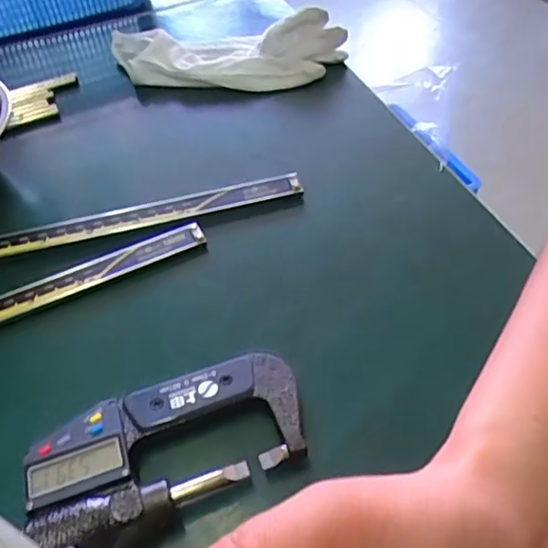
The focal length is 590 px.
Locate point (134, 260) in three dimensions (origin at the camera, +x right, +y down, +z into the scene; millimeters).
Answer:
(-73, -7, 308)

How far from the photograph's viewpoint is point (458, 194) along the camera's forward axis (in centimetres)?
33.6

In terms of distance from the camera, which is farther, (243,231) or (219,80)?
(219,80)

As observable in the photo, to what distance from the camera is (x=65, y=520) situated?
21.1 centimetres

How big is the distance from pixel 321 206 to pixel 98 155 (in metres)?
0.17

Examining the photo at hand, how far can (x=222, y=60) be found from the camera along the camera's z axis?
0.41 m

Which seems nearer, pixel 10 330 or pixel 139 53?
pixel 10 330

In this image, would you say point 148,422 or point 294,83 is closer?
point 148,422

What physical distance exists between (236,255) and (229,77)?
0.16m

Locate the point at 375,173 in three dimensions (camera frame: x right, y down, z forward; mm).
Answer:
(61, -60, 347)

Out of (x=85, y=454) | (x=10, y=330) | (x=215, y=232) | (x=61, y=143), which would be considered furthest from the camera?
(x=61, y=143)

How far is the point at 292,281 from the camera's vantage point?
0.30 meters

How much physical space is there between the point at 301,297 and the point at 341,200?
7.4 centimetres

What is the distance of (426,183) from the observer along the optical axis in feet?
1.12

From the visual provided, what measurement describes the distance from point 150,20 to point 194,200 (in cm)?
24.5

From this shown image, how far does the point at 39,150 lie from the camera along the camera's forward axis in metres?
0.41

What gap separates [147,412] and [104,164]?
22.4cm

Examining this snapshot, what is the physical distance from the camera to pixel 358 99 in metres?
0.40

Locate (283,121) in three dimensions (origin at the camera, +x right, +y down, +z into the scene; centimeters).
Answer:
(0.6, -10.1, 38.7)

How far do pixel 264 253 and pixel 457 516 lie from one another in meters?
0.18

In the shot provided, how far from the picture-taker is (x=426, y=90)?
997 millimetres

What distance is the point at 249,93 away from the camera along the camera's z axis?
1.344 ft

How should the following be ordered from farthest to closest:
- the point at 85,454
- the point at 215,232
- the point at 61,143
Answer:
the point at 61,143
the point at 215,232
the point at 85,454
